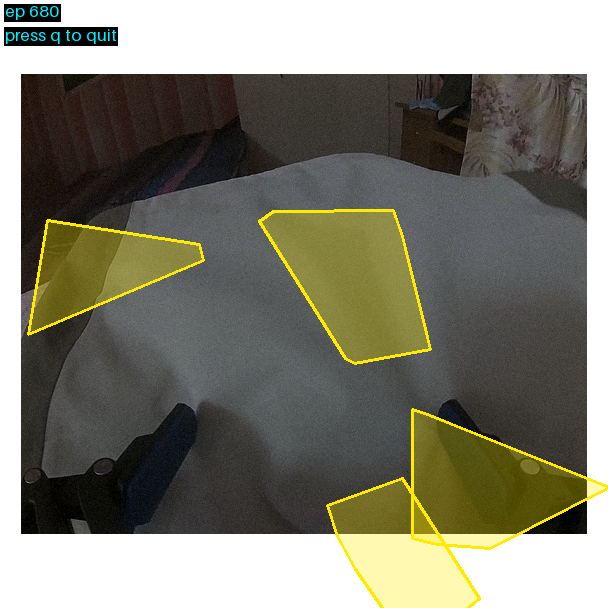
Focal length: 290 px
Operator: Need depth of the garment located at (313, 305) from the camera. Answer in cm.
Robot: 13.4 cm.
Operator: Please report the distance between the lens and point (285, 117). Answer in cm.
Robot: 191.9 cm.
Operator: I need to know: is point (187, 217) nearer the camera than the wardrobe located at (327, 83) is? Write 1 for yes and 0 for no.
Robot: 1
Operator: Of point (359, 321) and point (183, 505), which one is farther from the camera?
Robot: Point (359, 321).
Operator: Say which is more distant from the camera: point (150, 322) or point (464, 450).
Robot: Point (150, 322).
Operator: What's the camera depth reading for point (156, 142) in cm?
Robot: 229.6 cm.
